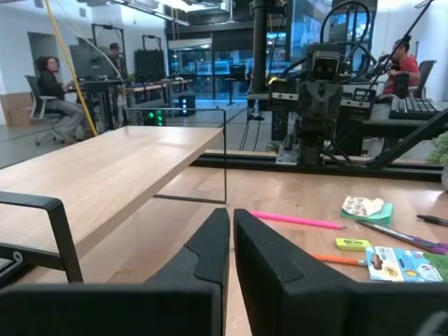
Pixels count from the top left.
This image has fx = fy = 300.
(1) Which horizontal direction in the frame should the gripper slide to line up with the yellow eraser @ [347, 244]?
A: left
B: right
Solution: B
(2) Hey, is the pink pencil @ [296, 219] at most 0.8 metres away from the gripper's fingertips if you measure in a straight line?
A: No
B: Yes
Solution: B
